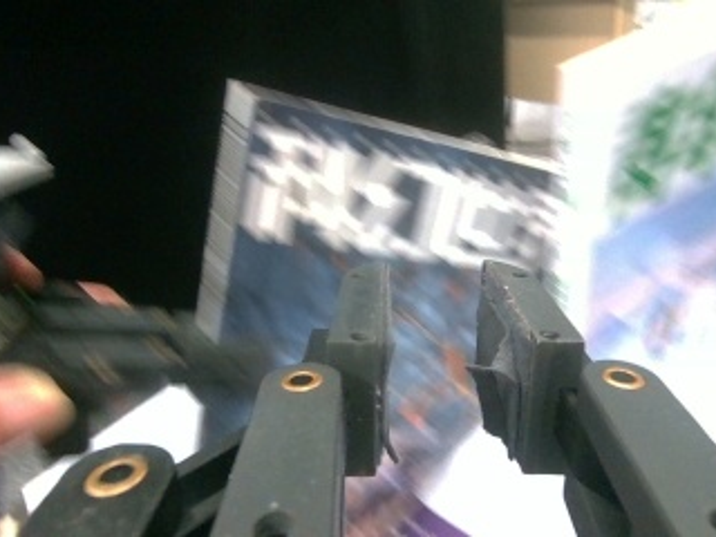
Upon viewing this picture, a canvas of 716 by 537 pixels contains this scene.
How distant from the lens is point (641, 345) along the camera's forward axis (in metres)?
0.326

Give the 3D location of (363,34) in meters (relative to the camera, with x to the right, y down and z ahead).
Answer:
(0.017, -0.614, 1.275)

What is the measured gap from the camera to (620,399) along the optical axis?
0.063 meters

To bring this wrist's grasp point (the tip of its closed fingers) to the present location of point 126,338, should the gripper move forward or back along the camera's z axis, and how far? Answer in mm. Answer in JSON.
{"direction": "forward", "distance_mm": 92}

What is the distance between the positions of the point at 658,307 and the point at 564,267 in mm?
111

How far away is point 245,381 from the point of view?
0.205 meters

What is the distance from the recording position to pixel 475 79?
4.512 ft

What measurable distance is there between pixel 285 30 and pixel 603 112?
39.27 inches

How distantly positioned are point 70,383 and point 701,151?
1.057 ft

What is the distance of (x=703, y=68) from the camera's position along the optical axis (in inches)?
8.98

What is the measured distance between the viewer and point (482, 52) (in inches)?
52.00

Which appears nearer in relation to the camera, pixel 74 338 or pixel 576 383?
pixel 576 383

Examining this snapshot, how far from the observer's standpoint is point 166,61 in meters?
0.860

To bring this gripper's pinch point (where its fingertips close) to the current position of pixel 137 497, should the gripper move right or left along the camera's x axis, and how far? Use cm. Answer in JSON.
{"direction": "left", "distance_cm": 3.8}

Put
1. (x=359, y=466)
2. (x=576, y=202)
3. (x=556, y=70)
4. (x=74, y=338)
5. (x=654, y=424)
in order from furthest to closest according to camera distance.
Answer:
1. (x=556, y=70)
2. (x=576, y=202)
3. (x=74, y=338)
4. (x=359, y=466)
5. (x=654, y=424)

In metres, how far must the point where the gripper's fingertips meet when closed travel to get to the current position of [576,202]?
0.160

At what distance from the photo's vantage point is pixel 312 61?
1166mm

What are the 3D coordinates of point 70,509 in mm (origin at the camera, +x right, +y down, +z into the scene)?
(-28, 23, 48)

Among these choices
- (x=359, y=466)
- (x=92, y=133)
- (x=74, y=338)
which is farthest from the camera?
(x=92, y=133)

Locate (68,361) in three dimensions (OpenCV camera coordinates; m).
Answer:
(-0.103, 0.033, 0.179)

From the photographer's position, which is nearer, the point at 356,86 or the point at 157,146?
the point at 157,146

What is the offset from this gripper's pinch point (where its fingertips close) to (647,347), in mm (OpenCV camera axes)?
(190, 48, 220)

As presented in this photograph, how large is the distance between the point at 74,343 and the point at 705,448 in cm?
20.1

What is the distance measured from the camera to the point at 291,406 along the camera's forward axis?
6.1 centimetres

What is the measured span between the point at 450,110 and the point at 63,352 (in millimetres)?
1431

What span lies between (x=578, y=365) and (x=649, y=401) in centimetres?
1.3

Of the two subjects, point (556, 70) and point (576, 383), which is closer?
point (576, 383)
